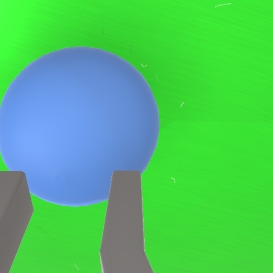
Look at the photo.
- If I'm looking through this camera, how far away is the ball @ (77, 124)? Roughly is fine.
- 12 centimeters
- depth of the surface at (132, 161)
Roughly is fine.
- 13 centimeters
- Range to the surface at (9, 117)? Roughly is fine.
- 12 centimeters
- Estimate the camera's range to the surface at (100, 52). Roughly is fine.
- 13 centimeters
